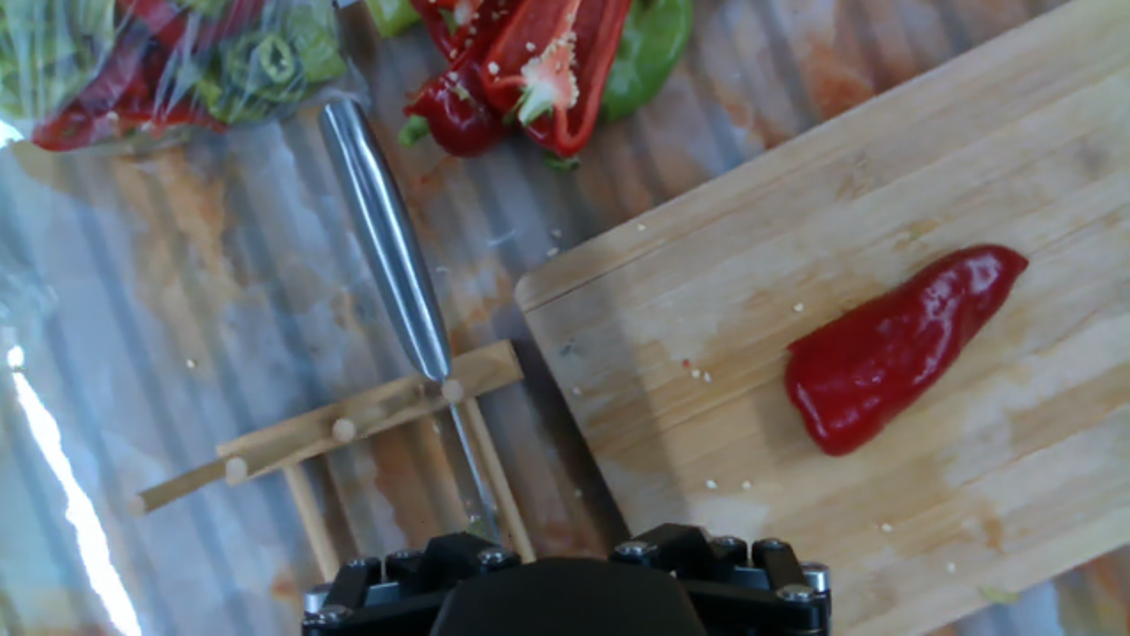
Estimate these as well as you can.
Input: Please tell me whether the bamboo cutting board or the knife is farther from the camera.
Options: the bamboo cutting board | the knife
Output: the bamboo cutting board
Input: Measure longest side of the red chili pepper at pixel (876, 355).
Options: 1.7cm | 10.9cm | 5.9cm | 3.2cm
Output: 10.9cm
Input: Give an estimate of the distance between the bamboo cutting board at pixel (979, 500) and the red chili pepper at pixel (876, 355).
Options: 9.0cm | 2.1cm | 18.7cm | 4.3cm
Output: 9.0cm
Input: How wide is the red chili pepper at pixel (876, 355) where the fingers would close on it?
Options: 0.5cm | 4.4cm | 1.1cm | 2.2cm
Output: 4.4cm
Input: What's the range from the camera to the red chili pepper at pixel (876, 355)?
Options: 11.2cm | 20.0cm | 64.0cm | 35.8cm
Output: 35.8cm
